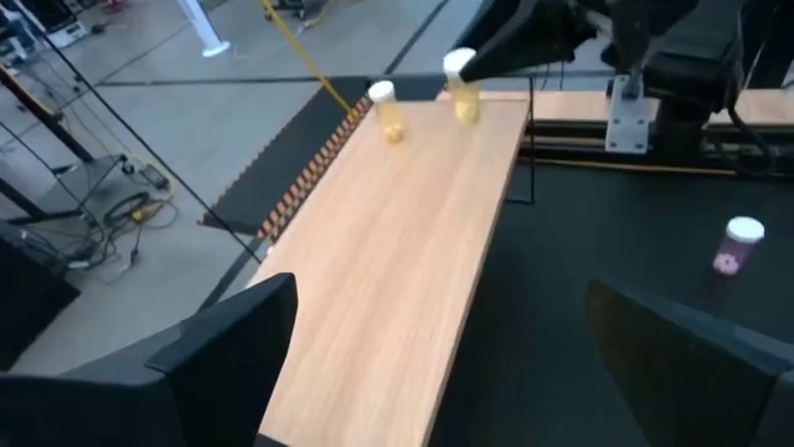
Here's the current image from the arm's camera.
[request] How far does the pink shelf bottle at (746,229) lie from the point of view of this shot? I need it in centimetres.
[reply] 37.0 cm
[request] How far away from the fingertips is the white-capped yellow bottle at (381,91)? I need it in centimetres.
[reply] 34.4 cm
[request] What's the lateral misalignment of the pink shelf bottle at (746,229) relative to the jaws? I need it in centimetres.
[reply] 31.1 cm to the right
